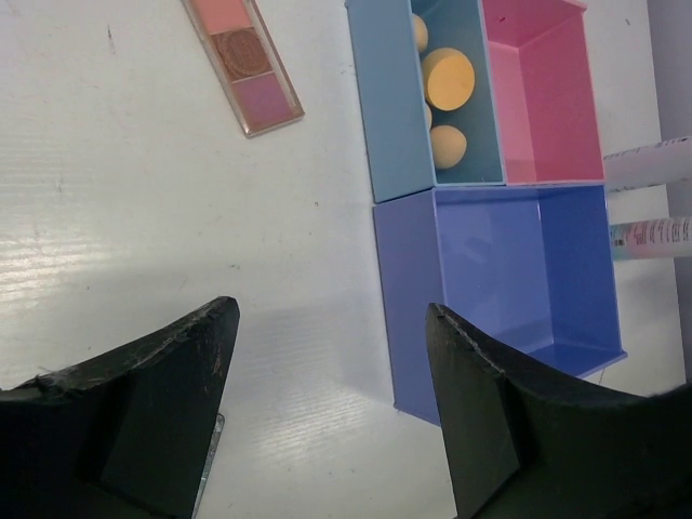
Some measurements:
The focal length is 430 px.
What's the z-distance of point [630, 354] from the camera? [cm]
Estimated at 55.0 cm.
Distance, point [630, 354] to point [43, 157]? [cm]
approx 65.0 cm
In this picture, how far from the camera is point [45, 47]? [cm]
Somewhere near 23.1 cm.
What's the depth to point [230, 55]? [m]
Close to 0.279 m.
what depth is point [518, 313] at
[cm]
Approximately 42.7 cm.
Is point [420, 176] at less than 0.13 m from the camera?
no
